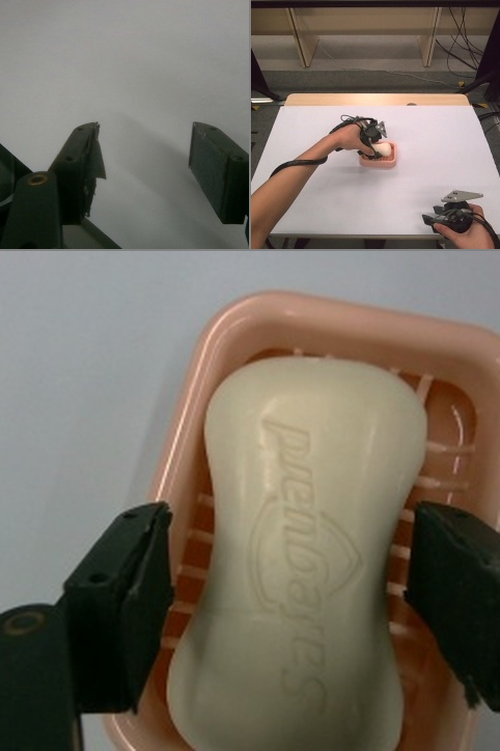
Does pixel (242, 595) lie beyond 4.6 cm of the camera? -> Yes.
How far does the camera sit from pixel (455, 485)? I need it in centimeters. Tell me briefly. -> Estimated at 10.5 cm.
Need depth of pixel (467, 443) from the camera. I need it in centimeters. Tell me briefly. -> I'd say 11.8 cm.
